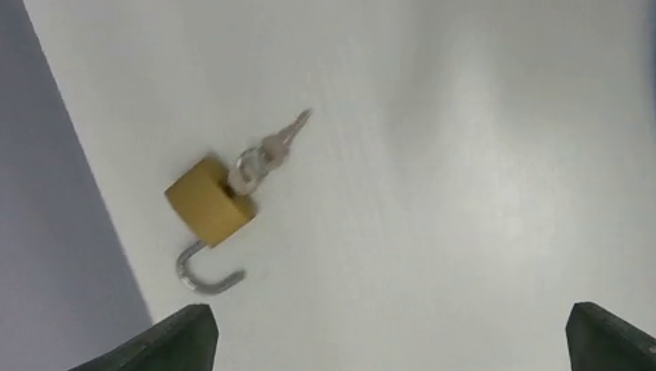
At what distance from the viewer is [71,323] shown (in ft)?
1.182

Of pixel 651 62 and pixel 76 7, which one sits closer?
pixel 651 62

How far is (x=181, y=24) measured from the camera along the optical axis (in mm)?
291

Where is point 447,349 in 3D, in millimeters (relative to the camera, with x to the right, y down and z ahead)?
(62, 85, 299)

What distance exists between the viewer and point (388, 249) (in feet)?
0.958

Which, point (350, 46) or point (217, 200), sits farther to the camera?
point (217, 200)

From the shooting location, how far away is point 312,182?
0.295 metres

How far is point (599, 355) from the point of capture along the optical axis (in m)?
0.115

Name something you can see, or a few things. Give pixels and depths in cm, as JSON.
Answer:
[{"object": "key", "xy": [276, 147], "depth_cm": 29.5}, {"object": "small brass padlock", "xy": [211, 201], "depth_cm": 30.8}]

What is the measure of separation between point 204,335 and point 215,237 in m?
0.178

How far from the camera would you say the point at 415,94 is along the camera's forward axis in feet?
0.855

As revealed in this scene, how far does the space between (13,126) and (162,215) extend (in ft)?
0.300

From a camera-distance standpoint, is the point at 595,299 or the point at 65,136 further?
the point at 65,136

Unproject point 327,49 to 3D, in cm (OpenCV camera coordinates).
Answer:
(0.1, -5.9, 26.9)

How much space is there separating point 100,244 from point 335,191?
0.166m

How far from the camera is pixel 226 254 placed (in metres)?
0.330

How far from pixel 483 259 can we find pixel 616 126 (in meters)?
0.084

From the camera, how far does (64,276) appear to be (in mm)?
361
